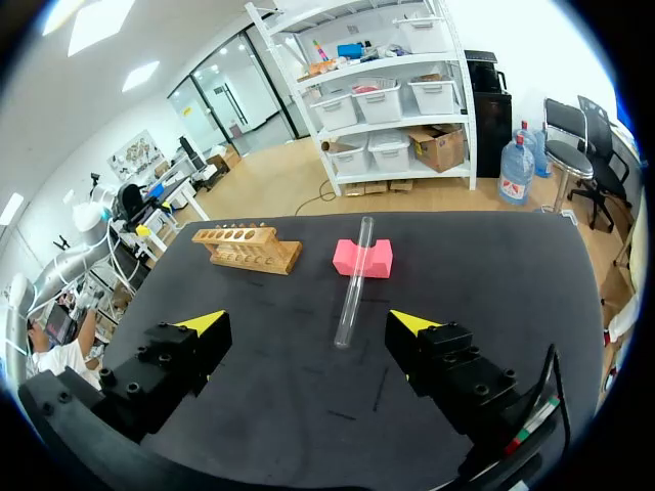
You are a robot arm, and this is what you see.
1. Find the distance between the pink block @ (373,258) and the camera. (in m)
0.295 m
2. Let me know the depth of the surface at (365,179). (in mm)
1635 mm
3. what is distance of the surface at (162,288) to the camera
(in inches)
20.2 in
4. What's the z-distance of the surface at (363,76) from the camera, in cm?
135.3 cm
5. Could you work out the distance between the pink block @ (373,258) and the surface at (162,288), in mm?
588 mm
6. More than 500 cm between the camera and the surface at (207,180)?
nope
